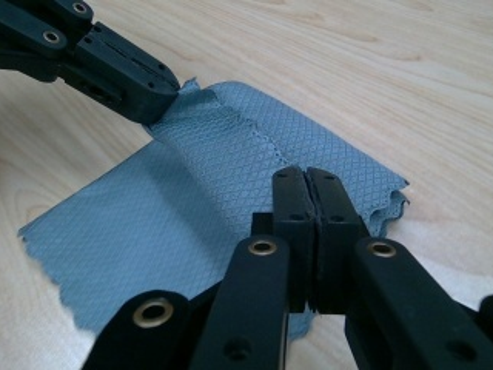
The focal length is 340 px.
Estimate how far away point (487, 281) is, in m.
0.135
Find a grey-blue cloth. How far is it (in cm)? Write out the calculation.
Position in the image: (142, 235)
Edges: (26, 247), (341, 138)
Span in the image = √((341 − 26)² + (247 − 138)²) = 333 px
Physical span ≈ 15.5 cm
Distance = focal length × physical span / span in the image = 340 × 15.5 / 333 = 15.8 cm
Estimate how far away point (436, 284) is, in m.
0.061
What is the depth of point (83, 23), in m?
0.135
